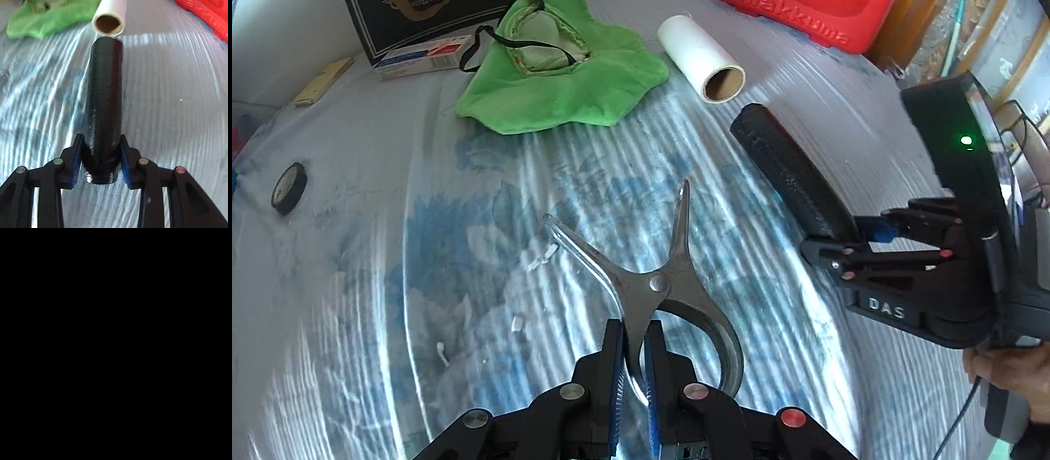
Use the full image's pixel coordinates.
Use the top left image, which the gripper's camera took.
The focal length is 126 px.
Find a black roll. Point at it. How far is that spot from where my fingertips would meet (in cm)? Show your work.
Where the fingertips would meet: pixel (100, 140), depth ≈ 12.9 cm
Black roll: pixel (105, 94), depth ≈ 10.0 cm
Ahead = object depth - fingertip depth = 10.0 - 12.9 = -2.9 cm
Right of the fingertips ≈ 0.4 cm
Down from the fingertips ≈ -4.6 cm
Distance = √(ahead² + right² + down²) = √((-2.9)² + 0.4² + (-4.6)²) = 5.5 cm
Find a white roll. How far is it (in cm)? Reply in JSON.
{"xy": [111, 8], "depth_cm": 12.6}
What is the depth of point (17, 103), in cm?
13.8
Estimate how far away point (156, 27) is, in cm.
17.5
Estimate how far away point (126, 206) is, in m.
0.100
